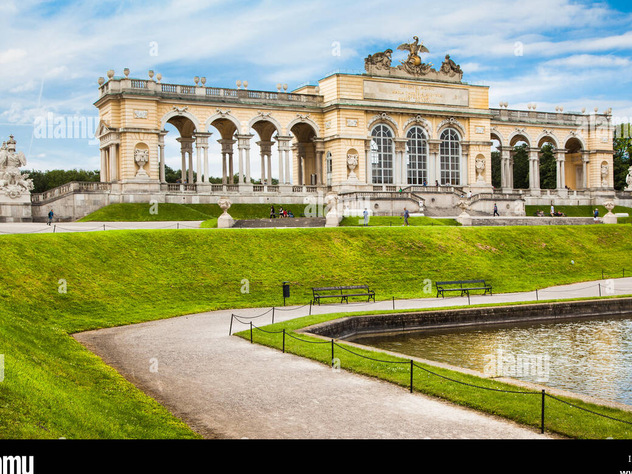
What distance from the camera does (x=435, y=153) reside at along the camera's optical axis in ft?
231

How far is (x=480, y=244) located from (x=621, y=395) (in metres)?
27.0

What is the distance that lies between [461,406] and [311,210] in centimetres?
4849

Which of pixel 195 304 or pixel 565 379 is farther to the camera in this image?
pixel 195 304

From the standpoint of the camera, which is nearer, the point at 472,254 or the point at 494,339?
the point at 494,339

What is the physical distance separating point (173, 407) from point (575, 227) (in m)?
41.1

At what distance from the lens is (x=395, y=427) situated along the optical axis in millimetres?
12187

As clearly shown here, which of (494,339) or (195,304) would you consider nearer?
(494,339)

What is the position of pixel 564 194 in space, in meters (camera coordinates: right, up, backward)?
(27.57, 4.72, -78.40)

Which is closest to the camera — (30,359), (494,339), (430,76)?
(30,359)

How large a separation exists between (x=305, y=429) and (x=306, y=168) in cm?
6315

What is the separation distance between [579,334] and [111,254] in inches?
777

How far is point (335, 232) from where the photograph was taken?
4002 centimetres

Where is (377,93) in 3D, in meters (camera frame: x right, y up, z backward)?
(5.83, 13.60, -67.53)

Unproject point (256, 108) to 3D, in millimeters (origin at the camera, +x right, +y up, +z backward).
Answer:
(-5328, 11667, -64800)

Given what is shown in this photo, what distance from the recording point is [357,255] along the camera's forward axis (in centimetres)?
3755

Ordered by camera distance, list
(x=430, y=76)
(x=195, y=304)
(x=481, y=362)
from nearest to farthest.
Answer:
(x=481, y=362), (x=195, y=304), (x=430, y=76)

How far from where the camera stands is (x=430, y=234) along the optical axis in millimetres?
42254

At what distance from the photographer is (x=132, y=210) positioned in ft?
177

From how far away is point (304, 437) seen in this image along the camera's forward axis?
11.7m

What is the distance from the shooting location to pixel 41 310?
2446 centimetres

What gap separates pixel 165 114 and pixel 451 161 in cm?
2878

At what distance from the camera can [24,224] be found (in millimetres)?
42144
